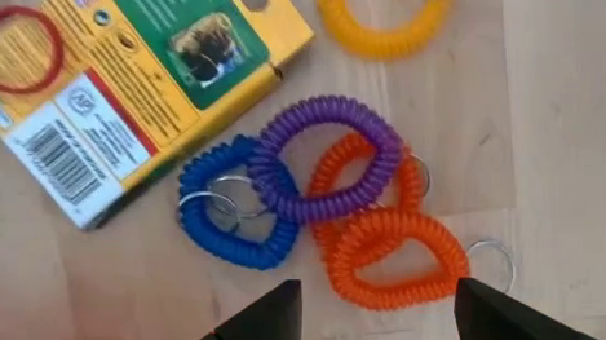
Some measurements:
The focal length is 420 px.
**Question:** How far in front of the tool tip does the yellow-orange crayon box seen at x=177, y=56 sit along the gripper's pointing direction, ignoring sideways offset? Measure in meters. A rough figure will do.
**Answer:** 0.06 m more.

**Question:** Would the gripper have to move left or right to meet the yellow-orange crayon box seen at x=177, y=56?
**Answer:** Left for the yellow-orange crayon box seen at x=177, y=56.

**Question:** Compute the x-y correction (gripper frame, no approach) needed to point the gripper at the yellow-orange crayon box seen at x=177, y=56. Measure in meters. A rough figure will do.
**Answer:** You'd move 0.07 m left and 0.06 m up.

